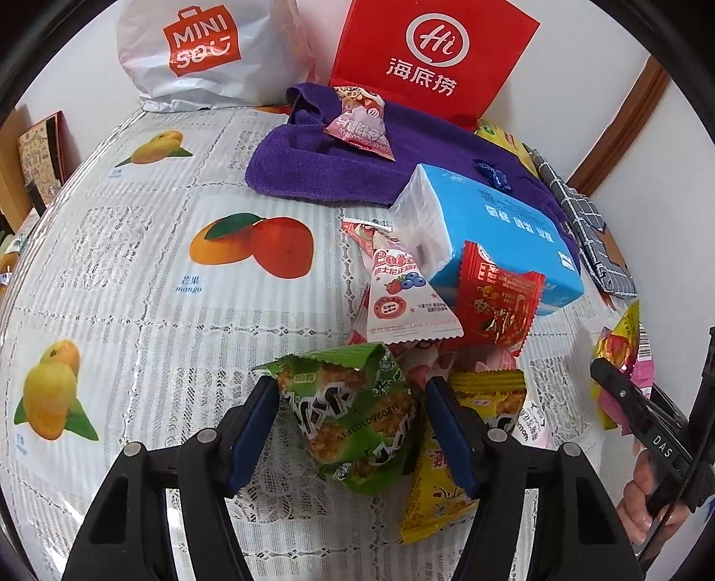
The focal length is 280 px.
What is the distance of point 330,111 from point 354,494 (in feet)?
1.22

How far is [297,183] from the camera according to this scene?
0.18 m

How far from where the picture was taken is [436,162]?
28.9 centimetres

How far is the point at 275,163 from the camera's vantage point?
0.561 feet

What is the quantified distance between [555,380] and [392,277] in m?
0.19

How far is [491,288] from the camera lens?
0.12 meters

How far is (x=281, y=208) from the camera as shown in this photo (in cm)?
18.6

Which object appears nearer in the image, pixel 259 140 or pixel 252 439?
pixel 252 439

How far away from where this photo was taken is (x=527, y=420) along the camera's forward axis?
0.13m

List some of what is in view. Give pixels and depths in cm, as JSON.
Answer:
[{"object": "fruit-print tablecloth", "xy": [148, 286], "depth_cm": 13.1}, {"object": "blue tissue pack", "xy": [500, 223], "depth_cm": 15.2}, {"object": "yellow packet", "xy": [428, 496], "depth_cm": 9.4}, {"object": "crinkled green foil snack packet", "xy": [357, 415], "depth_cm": 9.1}, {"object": "red packet", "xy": [496, 304], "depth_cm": 12.5}]

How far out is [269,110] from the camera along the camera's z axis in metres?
0.26

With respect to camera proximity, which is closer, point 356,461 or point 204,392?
point 356,461

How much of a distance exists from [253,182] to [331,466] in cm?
19.0

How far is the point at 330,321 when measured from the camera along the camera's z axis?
155mm

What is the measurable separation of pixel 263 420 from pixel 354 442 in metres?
0.03

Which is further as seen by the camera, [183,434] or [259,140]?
[259,140]

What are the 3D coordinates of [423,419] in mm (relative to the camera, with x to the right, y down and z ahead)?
(31, 48, 112)

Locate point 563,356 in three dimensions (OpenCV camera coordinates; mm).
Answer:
(201, 44, 203)
